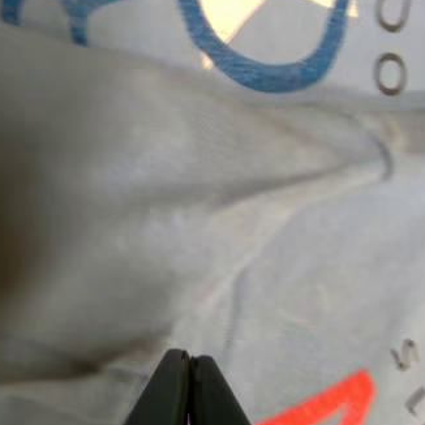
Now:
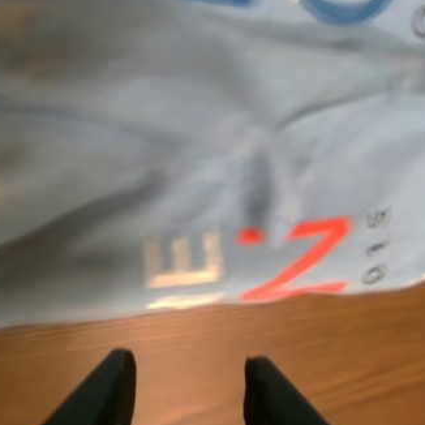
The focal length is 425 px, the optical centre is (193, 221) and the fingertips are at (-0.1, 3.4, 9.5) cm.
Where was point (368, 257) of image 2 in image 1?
[412, 416]
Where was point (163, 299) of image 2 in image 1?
out of view
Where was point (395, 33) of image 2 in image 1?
[360, 92]
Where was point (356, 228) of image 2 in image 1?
[384, 379]
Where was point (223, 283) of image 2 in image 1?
out of view
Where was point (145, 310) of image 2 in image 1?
out of view
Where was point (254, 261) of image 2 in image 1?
out of view
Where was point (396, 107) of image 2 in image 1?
[390, 188]
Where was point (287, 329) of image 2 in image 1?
out of view
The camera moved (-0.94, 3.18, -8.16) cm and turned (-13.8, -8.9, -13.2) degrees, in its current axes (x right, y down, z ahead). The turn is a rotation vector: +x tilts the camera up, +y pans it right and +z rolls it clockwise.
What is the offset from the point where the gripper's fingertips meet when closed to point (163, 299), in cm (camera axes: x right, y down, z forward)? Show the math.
Match in image 1: out of view, so can't triangulate
Estimated depth ≈ 21.9 cm
Right of the camera = (x - centre x) * depth / focal length = (163 - 193) * 21.9 / 425 = -1.5 cm
Down from the camera = (y - centre y) * depth / focal length = (299 - 221) * 21.9 / 425 = 4.0 cm
Offset = (right, down, depth) - fingertips = (-1.5, 4.0, 21.9) - (-0.1, 3.4, 9.5) = (-1.4, 0.6, 12.4) cm
If I closed now, would that point be between the fingertips? no
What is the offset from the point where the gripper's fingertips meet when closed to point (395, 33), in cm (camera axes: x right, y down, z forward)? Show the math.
Match in image 1: (360, 92)
Lens distortion: small
With the camera's turn undone = (360, 92) rotated by (13.8, 8.9, 13.2) degrees = (509, 13)
Disparity in x = 509 - 395 = 114 px
Pixels from centre = 509 - 193 = 316 px
Depth = (focal length * move right - pixels from centre * move ahead) / disparity = (425 * (-0.94) - 316 * (-8.16)) / 114 = (-399.5 - (-2578.56)) / 114 = 2179.06 / 114 = 19.1 cm
Right of the camera ≈ 9.2 cm
Down from the camera ≈ -8.6 cm
Offset = (right, down, depth) - fingertips = (9.2, -8.6, 19.1) - (-0.1, 3.4, 9.5) = (9.3, -12.0, 9.6) cm
If I closed now, would that point be between the fingertips? no
